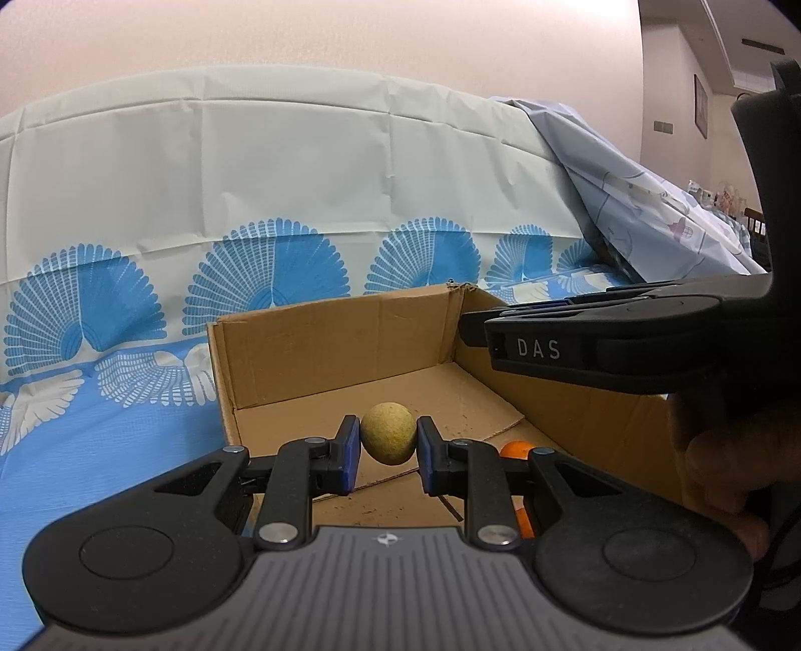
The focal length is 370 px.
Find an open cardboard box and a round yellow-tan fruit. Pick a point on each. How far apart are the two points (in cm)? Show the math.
Open cardboard box: at (340, 345), depth ≈ 37.6 cm
Round yellow-tan fruit: at (388, 432), depth ≈ 13.6 cm
Offset in the image plane ≈ 5.6 cm
Depth offset = 37.6 − 13.6 = 24.0 cm
Straight-line distance = √(offset in the image plane² + depth offset²) = √(5.6² + 24.0²) = 24.6 cm
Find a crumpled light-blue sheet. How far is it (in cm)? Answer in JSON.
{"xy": [650, 210], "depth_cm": 75.2}
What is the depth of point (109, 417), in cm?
33.8
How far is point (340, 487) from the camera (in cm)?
9.8
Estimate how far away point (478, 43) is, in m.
0.77
